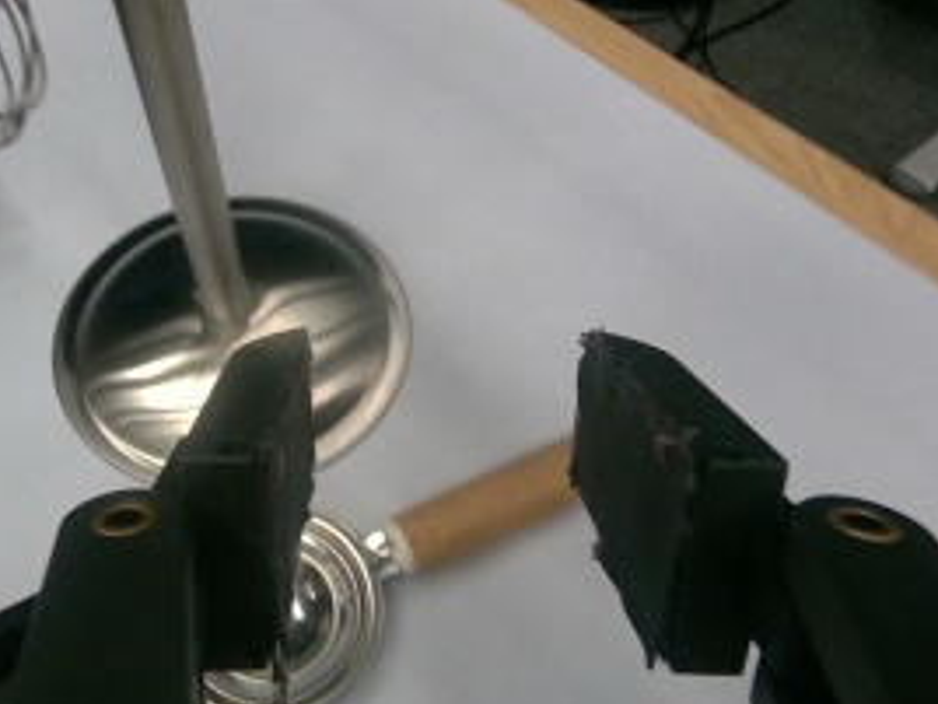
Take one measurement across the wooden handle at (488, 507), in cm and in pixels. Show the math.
Actual size ≈ 1.9 cm
Edges: (476, 481), (499, 532)
Size in pixels = √((499 − 476)² + (532 − 481)²) = 56 px
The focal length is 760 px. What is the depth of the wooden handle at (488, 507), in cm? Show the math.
Distance from the camera = focal length × actual size / size in pixels = 760 × 1.9 / 56 = 25.8 cm
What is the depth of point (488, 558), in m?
0.272
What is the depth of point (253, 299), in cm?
32.5
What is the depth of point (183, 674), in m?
0.054
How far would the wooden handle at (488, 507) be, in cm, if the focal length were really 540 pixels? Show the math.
Distance from the camera = focal length × actual size / size in pixels = 540 × 1.9 / 56 = 18.3 cm
